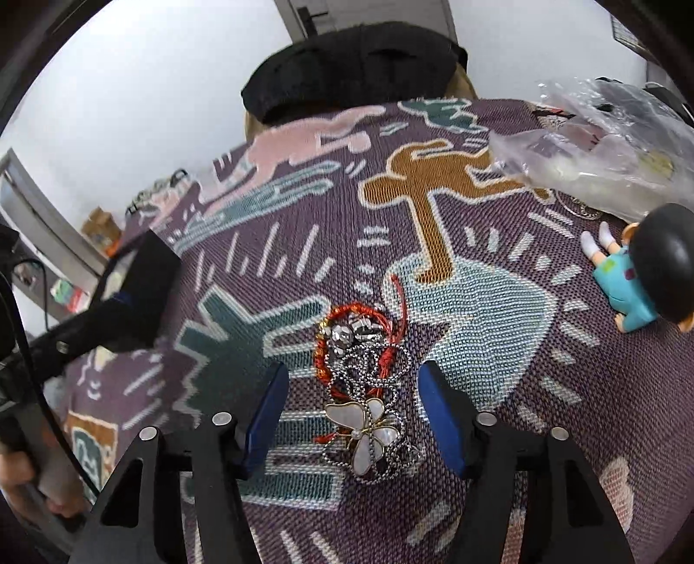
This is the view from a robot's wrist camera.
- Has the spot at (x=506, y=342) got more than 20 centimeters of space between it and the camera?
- no
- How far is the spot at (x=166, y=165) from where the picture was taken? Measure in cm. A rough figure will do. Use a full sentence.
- The spot at (x=166, y=165) is at a depth of 138 centimeters.
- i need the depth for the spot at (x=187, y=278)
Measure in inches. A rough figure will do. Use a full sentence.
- The spot at (x=187, y=278) has a depth from the camera of 10 inches.
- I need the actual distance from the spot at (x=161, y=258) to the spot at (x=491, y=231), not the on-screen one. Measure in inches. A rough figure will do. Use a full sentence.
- The straight-line distance between the spot at (x=161, y=258) and the spot at (x=491, y=231) is 13 inches.
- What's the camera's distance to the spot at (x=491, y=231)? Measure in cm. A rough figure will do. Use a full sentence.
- In this image, the depth of the spot at (x=491, y=231) is roughly 17 centimeters.
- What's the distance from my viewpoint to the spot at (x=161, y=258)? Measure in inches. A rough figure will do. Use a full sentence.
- The z-distance from the camera to the spot at (x=161, y=258) is 9 inches.
